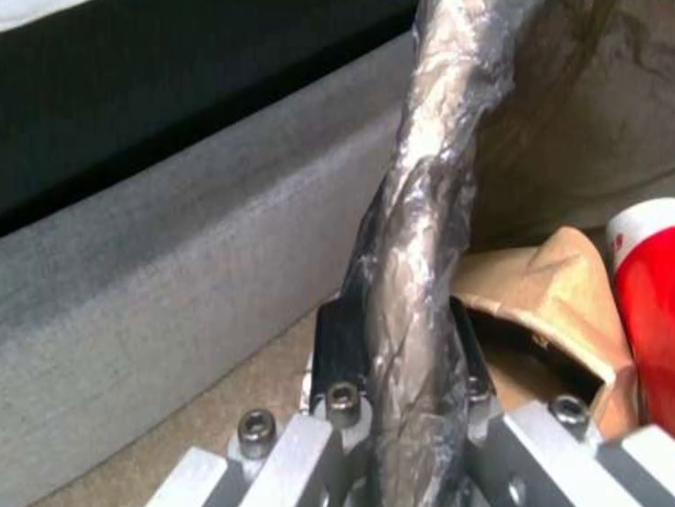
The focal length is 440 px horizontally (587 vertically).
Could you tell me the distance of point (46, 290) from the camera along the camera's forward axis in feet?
1.05

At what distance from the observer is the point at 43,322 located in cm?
32.3

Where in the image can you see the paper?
(544, 299)

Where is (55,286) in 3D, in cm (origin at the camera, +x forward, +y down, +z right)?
(32.3, 1.8, -20.5)

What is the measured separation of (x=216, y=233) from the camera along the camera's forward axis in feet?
1.24

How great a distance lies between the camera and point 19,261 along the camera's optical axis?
1.011ft

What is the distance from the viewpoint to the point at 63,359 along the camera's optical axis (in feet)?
1.11

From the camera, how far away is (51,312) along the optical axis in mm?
324

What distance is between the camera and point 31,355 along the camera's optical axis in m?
0.32

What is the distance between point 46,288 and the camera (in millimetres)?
320
